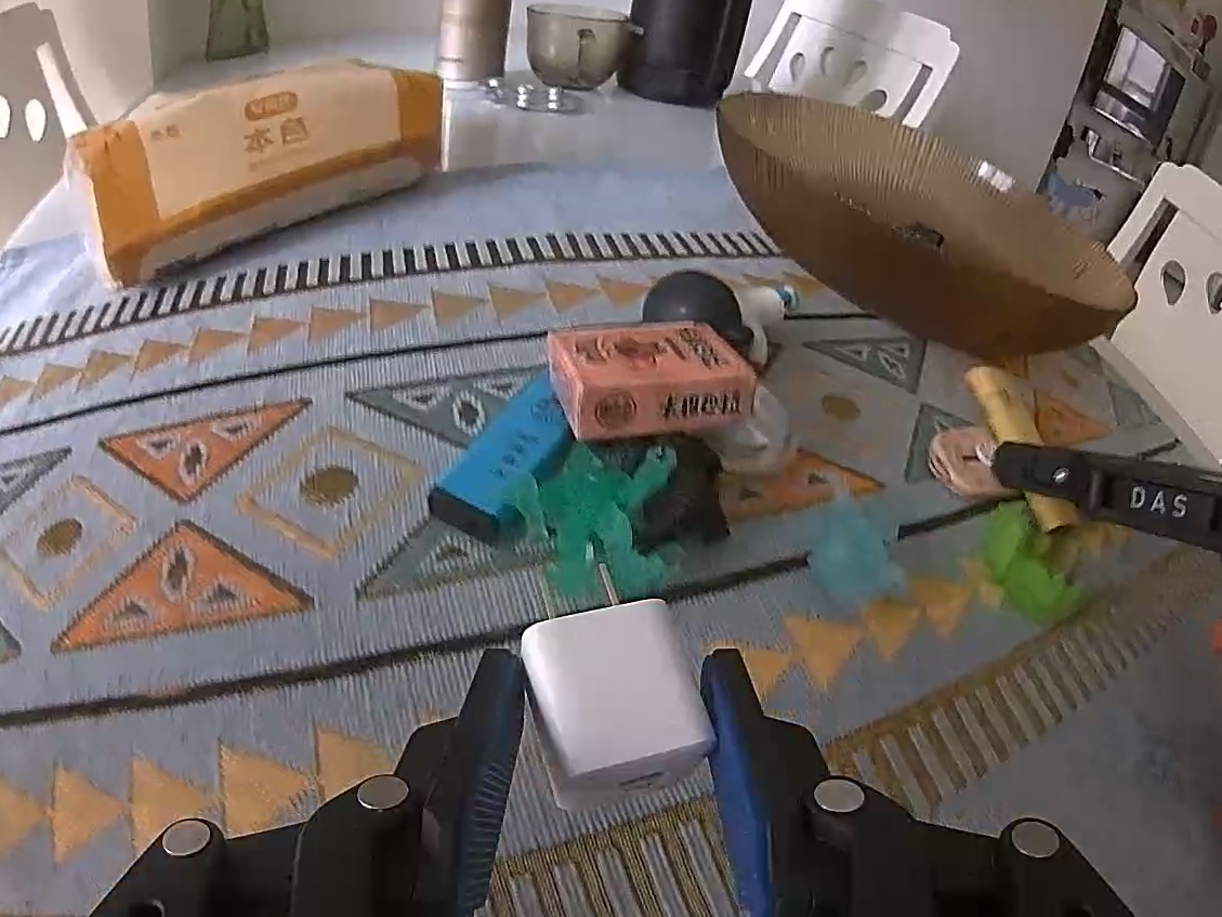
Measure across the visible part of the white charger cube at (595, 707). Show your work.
True span ≈ 2.8 cm
Endpoints: (535, 723), (697, 680)
Span in the image = √((697 - 535)² + (723 - 680)²) = 168 px
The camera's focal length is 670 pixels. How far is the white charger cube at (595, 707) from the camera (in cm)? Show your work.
Distance = focal length · true span / span in the image = 670 · 2.8 / 168 = 11.2 cm
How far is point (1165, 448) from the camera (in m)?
0.30
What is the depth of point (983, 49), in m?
1.03
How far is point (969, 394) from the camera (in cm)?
29.2
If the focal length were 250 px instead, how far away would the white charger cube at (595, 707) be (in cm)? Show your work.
Distance = focal length · true span / span in the image = 250 · 2.8 / 168 = 4.2 cm
